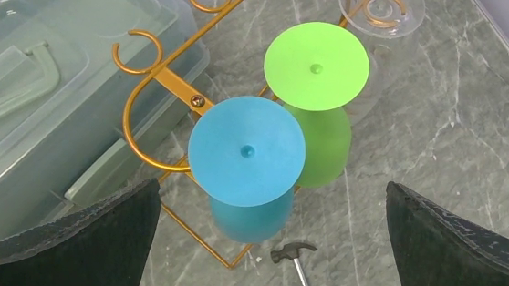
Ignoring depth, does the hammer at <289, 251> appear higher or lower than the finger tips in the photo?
The hammer at <289, 251> is lower in the photo.
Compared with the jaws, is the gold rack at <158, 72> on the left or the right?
That's left.
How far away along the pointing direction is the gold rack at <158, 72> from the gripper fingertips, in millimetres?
About 132 millimetres along the axis.
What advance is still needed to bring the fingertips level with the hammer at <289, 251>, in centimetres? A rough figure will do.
About 15 centimetres.
